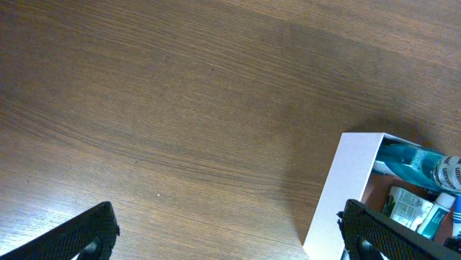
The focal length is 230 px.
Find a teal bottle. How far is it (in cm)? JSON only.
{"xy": [428, 169], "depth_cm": 22.4}
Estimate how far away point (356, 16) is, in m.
0.373
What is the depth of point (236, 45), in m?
0.363
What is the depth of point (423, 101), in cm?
37.4
